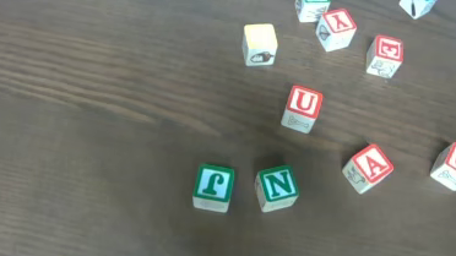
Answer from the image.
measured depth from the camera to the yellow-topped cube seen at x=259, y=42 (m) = 0.400
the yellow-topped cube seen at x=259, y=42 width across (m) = 0.034
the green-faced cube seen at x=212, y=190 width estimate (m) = 0.029
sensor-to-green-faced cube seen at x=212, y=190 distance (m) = 0.326
